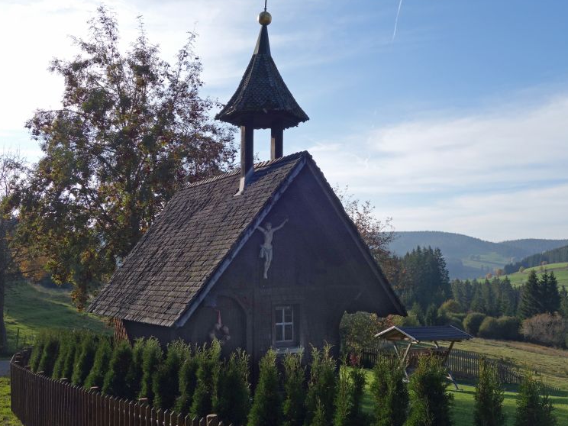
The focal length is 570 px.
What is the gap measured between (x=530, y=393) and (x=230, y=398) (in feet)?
14.1

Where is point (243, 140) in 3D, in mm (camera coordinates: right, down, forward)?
(-1032, -1864, 14884)

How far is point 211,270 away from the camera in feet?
36.8

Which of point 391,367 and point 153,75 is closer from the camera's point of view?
point 391,367

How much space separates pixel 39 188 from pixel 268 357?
74.7ft

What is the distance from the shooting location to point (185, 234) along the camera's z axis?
48.2 ft

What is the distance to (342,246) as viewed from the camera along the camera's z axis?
45.1 feet

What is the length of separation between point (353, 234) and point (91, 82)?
2063 centimetres

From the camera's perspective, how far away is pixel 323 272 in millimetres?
13867

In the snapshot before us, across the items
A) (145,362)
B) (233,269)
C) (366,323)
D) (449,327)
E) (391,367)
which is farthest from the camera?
(366,323)

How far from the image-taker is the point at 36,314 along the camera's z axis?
50.3m

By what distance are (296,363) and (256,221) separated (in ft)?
14.3

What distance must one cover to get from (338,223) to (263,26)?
20.9ft

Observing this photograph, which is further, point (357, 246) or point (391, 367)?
point (357, 246)

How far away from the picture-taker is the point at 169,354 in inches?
393

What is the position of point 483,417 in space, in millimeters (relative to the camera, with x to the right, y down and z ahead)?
(2208, 2259, 6273)

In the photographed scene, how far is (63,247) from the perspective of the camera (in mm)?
27843

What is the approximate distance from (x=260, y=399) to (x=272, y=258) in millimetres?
5300

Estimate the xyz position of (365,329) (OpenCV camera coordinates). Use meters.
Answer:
(4.75, 6.80, 33.36)

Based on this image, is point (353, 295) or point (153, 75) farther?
point (153, 75)

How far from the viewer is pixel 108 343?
38.5 feet

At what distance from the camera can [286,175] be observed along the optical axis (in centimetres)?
1225

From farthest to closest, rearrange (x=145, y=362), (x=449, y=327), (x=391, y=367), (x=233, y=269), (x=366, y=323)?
(x=366, y=323), (x=449, y=327), (x=233, y=269), (x=145, y=362), (x=391, y=367)
